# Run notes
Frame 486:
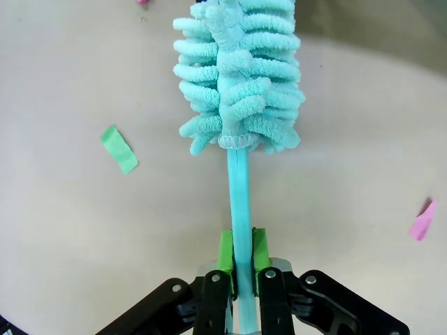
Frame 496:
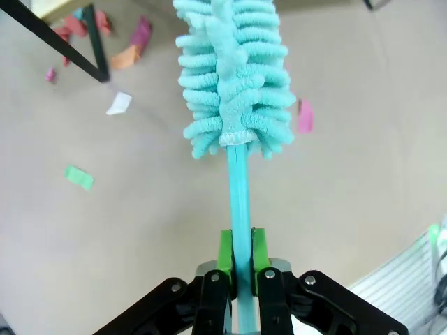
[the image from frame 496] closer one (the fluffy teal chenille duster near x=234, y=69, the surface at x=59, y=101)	the fluffy teal chenille duster near x=234, y=69
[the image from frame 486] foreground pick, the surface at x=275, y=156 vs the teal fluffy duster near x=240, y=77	the teal fluffy duster near x=240, y=77
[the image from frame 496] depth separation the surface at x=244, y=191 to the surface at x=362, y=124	18 cm
